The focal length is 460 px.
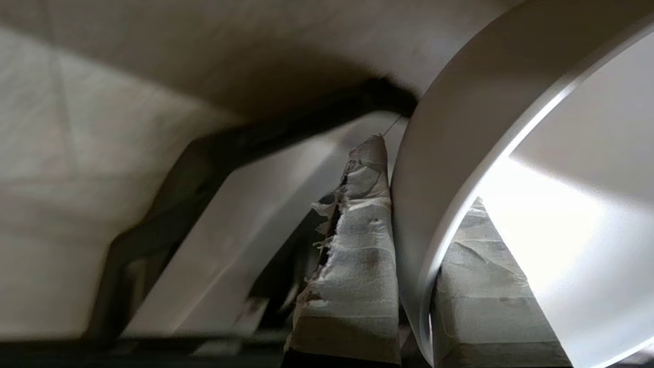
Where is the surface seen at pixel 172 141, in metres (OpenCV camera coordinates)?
(-0.206, -0.058, 0.638)

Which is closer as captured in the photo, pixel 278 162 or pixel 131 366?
pixel 131 366

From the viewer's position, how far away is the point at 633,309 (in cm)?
13.6

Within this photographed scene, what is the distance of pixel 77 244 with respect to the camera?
67.2cm

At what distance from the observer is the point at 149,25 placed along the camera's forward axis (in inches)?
22.19

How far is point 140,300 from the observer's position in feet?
1.609

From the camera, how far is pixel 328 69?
2.146 feet

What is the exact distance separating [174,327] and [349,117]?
27.7 cm

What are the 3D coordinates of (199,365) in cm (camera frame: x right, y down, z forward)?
(-7.0, 10.0, 25.9)

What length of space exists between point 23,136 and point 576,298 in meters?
0.635

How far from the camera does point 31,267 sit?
2.207ft

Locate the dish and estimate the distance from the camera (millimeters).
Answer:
(619, 170), 130 millimeters

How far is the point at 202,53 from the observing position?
1.956 ft

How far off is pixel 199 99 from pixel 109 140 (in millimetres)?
125

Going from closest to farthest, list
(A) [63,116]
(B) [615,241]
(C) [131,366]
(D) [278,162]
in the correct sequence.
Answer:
1. (B) [615,241]
2. (C) [131,366]
3. (D) [278,162]
4. (A) [63,116]

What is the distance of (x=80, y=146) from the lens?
1.997ft

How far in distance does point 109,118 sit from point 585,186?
23.27 inches

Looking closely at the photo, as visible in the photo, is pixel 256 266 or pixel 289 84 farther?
pixel 289 84
